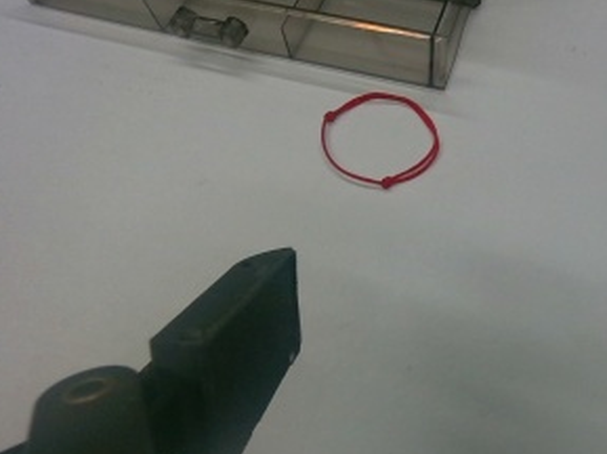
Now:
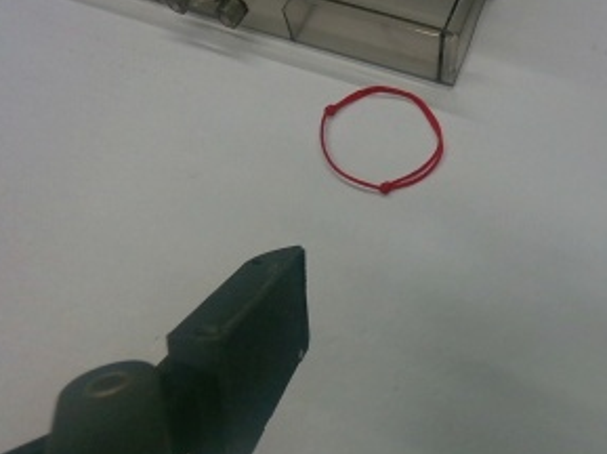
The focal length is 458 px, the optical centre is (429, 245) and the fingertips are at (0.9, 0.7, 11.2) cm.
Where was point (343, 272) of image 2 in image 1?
[342, 269]
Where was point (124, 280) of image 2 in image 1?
[135, 283]
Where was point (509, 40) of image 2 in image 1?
[494, 47]
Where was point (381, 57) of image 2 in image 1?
[375, 68]
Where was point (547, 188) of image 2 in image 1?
[541, 176]
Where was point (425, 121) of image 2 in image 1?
[421, 122]
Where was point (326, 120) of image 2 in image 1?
[326, 126]
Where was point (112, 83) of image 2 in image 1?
[120, 104]
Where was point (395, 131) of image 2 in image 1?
[393, 131]
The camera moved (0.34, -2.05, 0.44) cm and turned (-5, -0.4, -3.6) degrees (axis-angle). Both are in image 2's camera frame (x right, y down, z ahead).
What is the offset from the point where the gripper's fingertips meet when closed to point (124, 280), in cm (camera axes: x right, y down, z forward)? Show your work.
Same point in image 1: (135, 283)
Lens distortion: small
Without the rotation = (135, 283) rotated by (5, 0.4, 3.6) degrees = (139, 225)
Parallax in y = 225 - 280 = -55 px
Pixels from centre = 225 - 245 = -20 px
Depth = (focal length * move down - pixels from centre * move ahead) / parallax = (458 * (-2.05) - (-20) * 0.44) / (-55) = (-938.9 - (-8.8)) / (-55) = -930.1 / (-55) = 16.9 cm
Right of the camera = (x - centre x) * depth / focal length = (124 - 429) * 16.9 / 458 = -11.3 cm
Down from the camera = (y - centre y) * depth / focal length = (280 - 245) * 16.9 / 458 = 1.3 cm
From the fingertips = (right, down, depth) - fingertips = (-11.3, 1.3, 16.9) - (0.9, 0.7, 11.2) = (-12.2, 0.6, 5.7) cm
Between the fingers? no
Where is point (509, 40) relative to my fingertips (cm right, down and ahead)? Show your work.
Same point in image 1: (494, 47)
Lens distortion: small
Without the rotation = (494, 47) rotated by (5, 0.4, 3.6) degrees = (514, 2)
Parallax in y = 2 - 40 = -38 px
Pixels from centre = 2 - 245 = -243 px
Depth = (focal length * move down - pixels from centre * move ahead) / parallax = (458 * (-2.05) - (-243) * 0.44) / (-38) = (-938.9 - (-106.92)) / (-38) = -831.98 / (-38) = 21.9 cm
Right of the camera = (x - centre x) * depth / focal length = (509 - 429) * 21.9 / 458 = 3.8 cm
Down from the camera = (y - centre y) * depth / focal length = (40 - 245) * 21.9 / 458 = -9.8 cm
From the fingertips = (right, down, depth) - fingertips = (3.8, -9.8, 21.9) - (0.9, 0.7, 11.2) = (2.9, -10.5, 10.7) cm
Between the fingers? no
